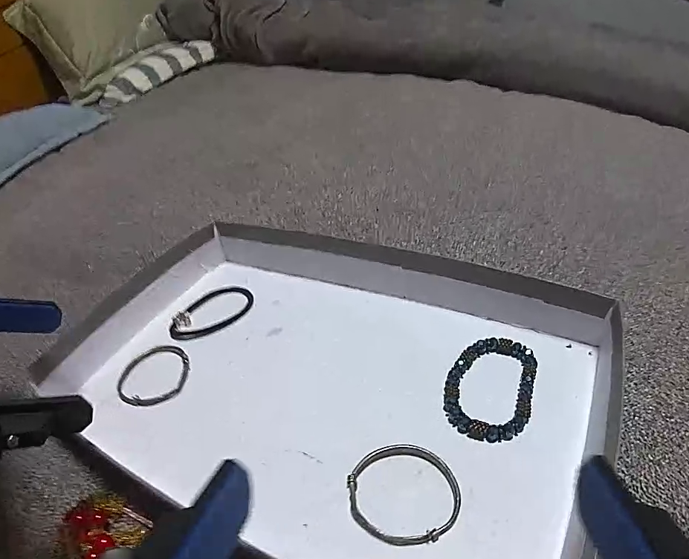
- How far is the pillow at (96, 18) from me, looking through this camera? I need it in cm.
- 93.8 cm
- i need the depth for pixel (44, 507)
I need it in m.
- 0.189 m
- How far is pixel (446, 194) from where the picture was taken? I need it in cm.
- 41.5 cm
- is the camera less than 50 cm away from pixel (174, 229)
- yes
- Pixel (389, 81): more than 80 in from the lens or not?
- no
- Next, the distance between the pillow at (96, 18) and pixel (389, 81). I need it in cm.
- 83.8 cm
